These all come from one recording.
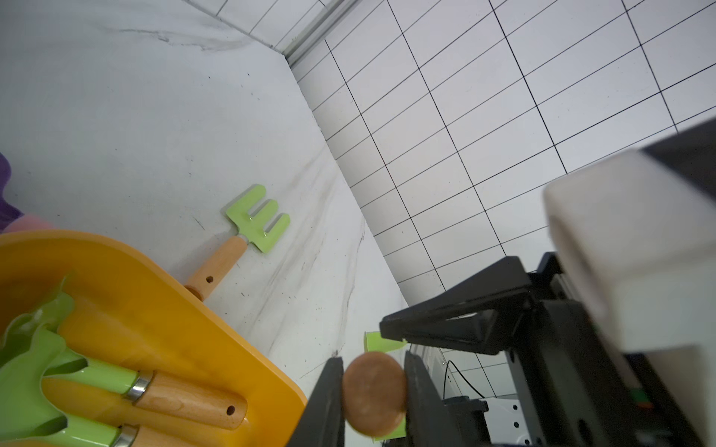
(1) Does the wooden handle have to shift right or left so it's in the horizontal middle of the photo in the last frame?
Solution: right
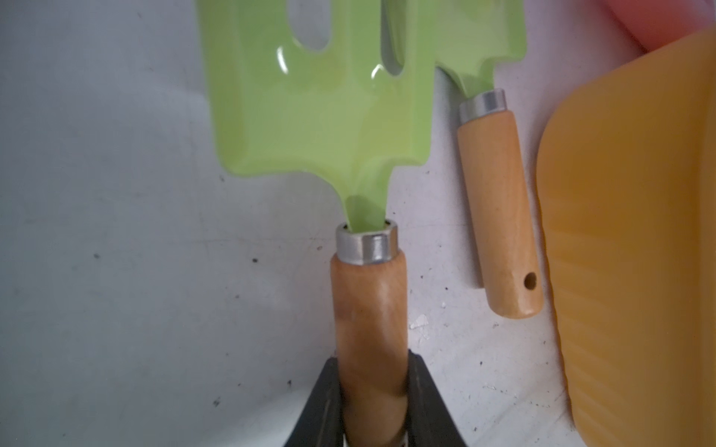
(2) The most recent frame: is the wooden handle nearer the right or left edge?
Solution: right
